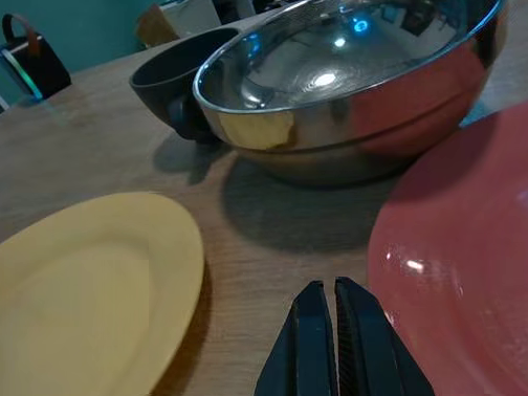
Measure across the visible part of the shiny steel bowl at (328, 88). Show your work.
Actual span ≈ 15.3 cm
Opposite edges: (193, 88), (481, 88)
Span in the image = 481 - 193 = 288 px
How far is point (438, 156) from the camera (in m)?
0.198
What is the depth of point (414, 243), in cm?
17.3
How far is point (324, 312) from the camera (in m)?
0.088
